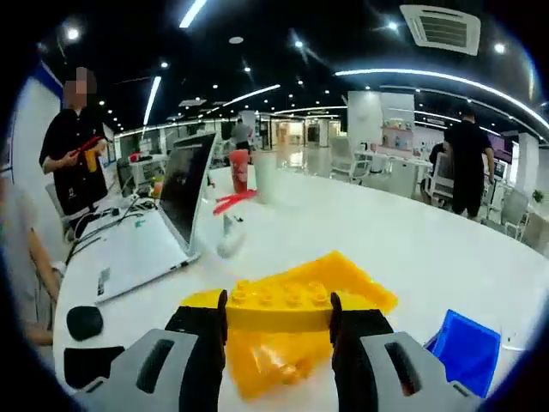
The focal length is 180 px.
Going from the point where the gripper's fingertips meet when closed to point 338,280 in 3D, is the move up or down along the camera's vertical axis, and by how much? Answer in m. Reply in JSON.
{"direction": "down", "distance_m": 0.035}

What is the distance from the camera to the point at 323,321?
8.7cm

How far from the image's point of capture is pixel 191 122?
464.6cm

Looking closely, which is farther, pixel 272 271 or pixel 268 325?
pixel 272 271

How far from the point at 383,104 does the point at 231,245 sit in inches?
158.34

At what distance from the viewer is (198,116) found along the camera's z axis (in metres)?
4.656

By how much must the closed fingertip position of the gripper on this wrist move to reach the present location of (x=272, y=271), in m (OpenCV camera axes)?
(-0.021, 0.060, 0.182)

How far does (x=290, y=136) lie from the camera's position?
180.47 inches

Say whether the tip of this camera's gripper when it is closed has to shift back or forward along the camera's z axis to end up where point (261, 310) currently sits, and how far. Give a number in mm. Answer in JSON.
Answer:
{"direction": "back", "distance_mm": 39}

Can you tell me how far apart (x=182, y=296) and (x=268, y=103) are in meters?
5.409

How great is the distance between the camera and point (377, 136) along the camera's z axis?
149.53 inches

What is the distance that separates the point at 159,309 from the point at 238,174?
1.908ft

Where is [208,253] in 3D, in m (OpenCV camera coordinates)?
(-0.147, 0.098, 0.356)

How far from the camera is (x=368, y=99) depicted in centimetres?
368.2

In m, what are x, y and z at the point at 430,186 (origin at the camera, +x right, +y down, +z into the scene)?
(1.927, -0.262, 1.676)

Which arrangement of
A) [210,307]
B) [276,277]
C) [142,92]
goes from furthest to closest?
1. [142,92]
2. [276,277]
3. [210,307]

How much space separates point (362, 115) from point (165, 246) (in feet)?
16.361

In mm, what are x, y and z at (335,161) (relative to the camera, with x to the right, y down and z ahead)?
(867, -684, 2557)

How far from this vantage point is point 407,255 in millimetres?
315

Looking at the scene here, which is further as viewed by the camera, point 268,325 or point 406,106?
point 406,106

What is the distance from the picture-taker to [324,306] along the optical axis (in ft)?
0.294

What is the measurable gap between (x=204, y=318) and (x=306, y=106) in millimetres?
5424

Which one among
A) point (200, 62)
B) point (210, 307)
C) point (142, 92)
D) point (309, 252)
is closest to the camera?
point (210, 307)

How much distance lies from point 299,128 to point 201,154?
4.728 m

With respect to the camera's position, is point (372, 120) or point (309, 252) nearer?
point (309, 252)

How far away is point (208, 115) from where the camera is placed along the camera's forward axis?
4699mm

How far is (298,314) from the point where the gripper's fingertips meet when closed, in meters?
0.040
